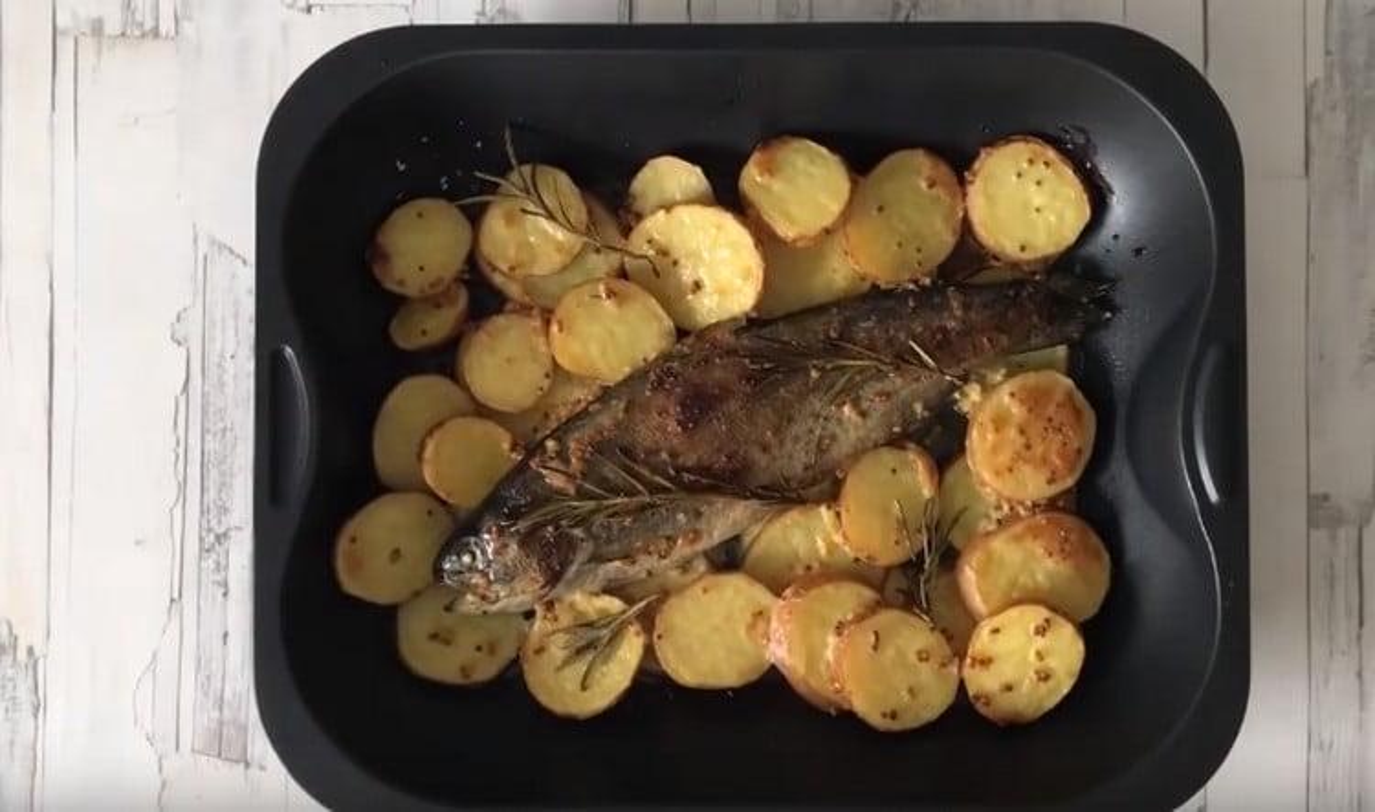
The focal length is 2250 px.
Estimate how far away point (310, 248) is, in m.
0.908
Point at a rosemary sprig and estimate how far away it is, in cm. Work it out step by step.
Location: (541, 200)
Endpoints: (475, 171), (651, 261)
Span in pixels = sqrt((651 - 475)^2 + (261 - 171)^2) = 198 px
Physical span: about 8.2 cm
Distance from the camera = focal length * physical span / span in pixels = 2250 * 8.2 / 198 = 93.2 cm
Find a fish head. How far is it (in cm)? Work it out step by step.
Location: (490, 574)
Endpoints: (437, 556), (545, 592)
Span in pixels = sqrt((545 - 437)^2 + (592 - 556)^2) = 114 px
Physical span: about 4.6 cm
Distance from the camera = focal length * physical span / span in pixels = 2250 * 4.6 / 114 = 90.8 cm
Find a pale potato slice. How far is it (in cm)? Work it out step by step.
Location: (1036, 567)
Endpoints: (957, 570), (1110, 563)
Span in pixels = sqrt((1110 - 957)^2 + (570 - 563)^2) = 153 px
Physical span: about 6.3 cm
Distance from the camera = focal length * physical span / span in pixels = 2250 * 6.3 / 153 = 92.6 cm
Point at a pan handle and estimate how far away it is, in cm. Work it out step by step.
Location: (1216, 424)
Endpoints: (1214, 504), (1218, 343)
Span in pixels = sqrt((1218 - 1214)^2 + (504 - 343)^2) = 161 px
Physical span: about 6.4 cm
Distance from the camera = focal length * physical span / span in pixels = 2250 * 6.4 / 161 = 89.4 cm
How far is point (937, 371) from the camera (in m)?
0.937
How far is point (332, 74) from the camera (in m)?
0.886
